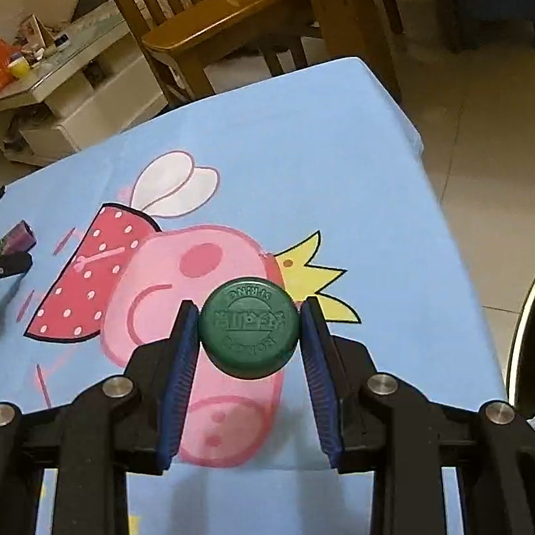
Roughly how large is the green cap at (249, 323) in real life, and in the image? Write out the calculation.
Physical size: about 2.9 cm
Edge pixels: (249, 277), (249, 378)
Apparent size = 378 - 277 = 101 px
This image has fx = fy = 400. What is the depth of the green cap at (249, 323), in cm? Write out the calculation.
Distance = focal length * physical size / apparent size = 400 * 2.9 / 101 = 11.5 cm
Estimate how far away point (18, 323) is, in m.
0.27
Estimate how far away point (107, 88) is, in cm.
141.4
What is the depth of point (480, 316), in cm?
14.7
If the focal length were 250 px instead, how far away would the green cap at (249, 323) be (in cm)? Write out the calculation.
Distance = focal length * physical size / apparent size = 250 * 2.9 / 101 = 7.2 cm
